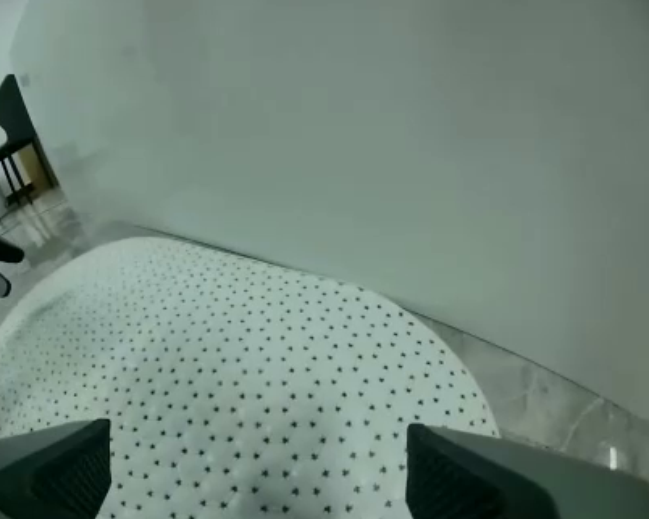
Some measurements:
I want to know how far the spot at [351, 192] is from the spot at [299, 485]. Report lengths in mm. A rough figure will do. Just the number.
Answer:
235
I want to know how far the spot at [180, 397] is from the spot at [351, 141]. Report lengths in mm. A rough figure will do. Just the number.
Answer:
257
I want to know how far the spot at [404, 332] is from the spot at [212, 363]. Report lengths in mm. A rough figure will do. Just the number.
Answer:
187
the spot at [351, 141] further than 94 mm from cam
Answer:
yes
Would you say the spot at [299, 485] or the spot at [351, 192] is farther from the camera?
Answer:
spot at [351, 192]
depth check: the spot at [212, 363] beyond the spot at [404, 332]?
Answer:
no
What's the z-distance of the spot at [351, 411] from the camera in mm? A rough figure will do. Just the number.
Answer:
170
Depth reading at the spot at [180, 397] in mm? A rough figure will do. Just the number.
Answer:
158
